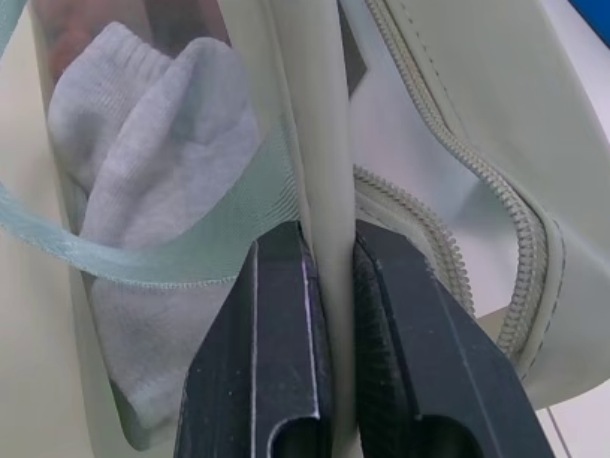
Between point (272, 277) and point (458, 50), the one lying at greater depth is point (458, 50).
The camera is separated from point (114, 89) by 193 mm.
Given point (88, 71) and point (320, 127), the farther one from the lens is point (88, 71).
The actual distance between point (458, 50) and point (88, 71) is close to 130 mm.
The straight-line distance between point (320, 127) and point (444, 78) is 47 mm.
